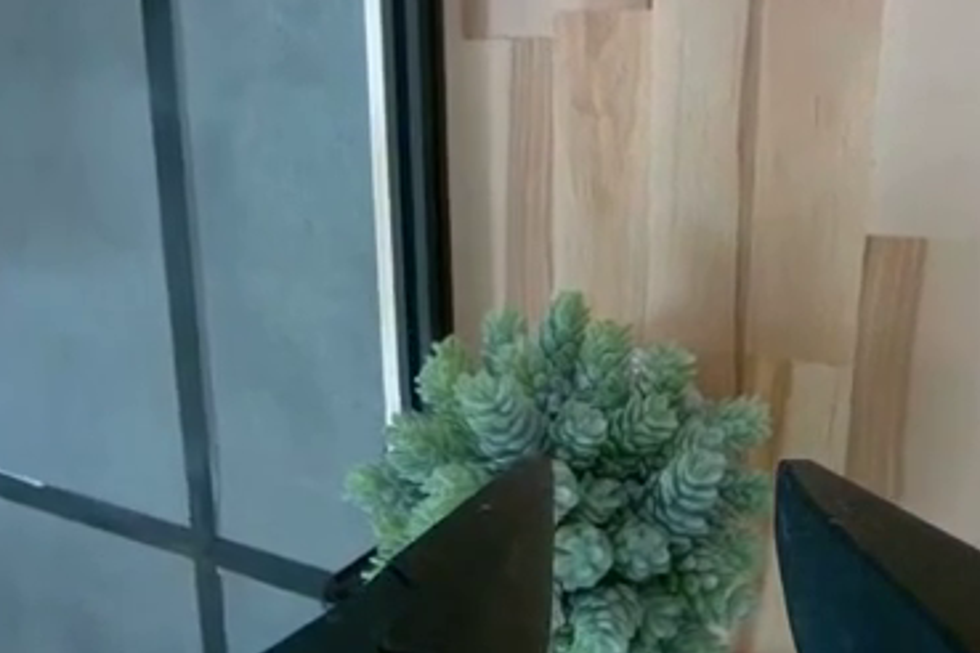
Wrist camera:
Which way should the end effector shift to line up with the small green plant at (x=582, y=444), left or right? left
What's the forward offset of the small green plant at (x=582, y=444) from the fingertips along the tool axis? 0.144 metres
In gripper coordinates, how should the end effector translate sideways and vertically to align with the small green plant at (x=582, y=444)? left: 0.013 metres / down: 0.065 metres
